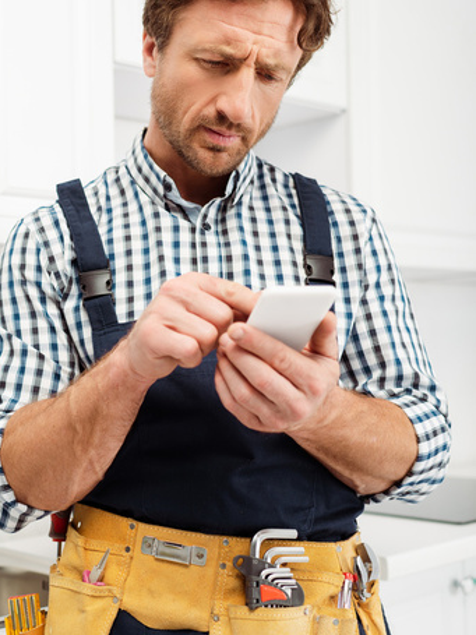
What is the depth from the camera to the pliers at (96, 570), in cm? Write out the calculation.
Opposite edges: (108, 549), (97, 584)
Real span across the line of sight ≈ 4.0 cm
Span in pixels = √((108 - 97)² + (584 - 549)²) = 37 px
Focal length ≈ 910 px
Depth = focal length × real span / span in pixels = 910 × 4.0 / 37 = 98.4 cm
